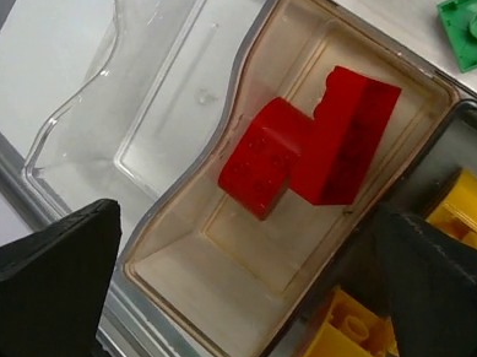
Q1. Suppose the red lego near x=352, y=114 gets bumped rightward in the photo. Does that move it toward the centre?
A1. No.

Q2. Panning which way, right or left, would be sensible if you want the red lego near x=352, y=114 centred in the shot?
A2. Right.

